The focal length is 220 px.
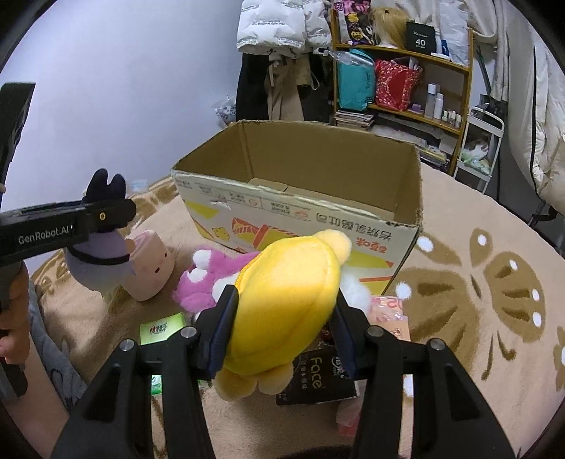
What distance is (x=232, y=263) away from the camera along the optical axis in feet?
0.674

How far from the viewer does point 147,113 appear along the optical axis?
85.8 cm

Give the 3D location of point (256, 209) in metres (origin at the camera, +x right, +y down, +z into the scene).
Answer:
(-0.022, -0.021, 0.187)

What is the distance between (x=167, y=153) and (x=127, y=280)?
112.2cm

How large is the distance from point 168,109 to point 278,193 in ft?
3.878

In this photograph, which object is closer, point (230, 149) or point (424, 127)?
point (230, 149)

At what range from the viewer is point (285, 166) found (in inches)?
12.51

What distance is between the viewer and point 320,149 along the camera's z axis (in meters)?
0.270

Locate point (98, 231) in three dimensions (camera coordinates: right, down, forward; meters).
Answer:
(-0.151, -0.002, 0.132)

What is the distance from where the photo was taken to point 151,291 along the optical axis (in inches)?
8.67

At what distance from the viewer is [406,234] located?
0.131 m

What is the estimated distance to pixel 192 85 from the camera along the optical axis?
0.944 metres

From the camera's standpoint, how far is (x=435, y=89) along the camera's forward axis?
66.5 cm

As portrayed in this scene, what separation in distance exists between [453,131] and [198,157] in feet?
3.526

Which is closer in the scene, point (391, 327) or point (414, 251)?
point (391, 327)

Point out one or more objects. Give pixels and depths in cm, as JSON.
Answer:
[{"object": "beige block-shaped plush", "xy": [152, 268], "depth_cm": 22.1}, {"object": "yellow plush", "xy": [286, 304], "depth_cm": 9.3}, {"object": "pink plush", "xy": [212, 279], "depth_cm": 19.9}]

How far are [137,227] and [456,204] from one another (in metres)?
0.580

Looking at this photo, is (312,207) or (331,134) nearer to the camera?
(312,207)
